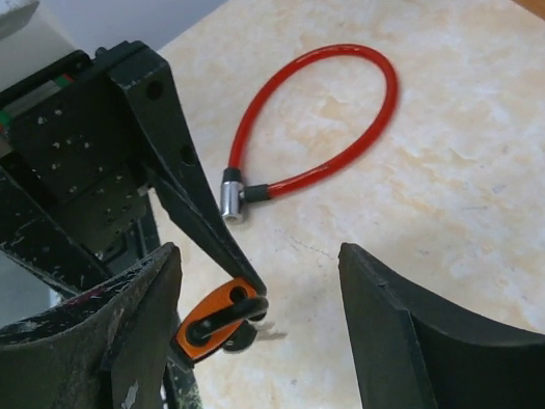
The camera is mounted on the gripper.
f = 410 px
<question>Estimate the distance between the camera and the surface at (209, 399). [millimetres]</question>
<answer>Depth: 356 mm.</answer>
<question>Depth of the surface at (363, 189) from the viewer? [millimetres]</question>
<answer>It's about 386 mm away.</answer>
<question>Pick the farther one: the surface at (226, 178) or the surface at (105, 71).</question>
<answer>The farther one is the surface at (226, 178).</answer>
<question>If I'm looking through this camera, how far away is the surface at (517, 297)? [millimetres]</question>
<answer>The depth is 293 mm.</answer>
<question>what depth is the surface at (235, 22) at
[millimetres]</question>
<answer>Estimated at 604 mm.</answer>
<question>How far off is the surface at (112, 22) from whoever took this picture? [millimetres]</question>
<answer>It's roughly 672 mm from the lens.</answer>
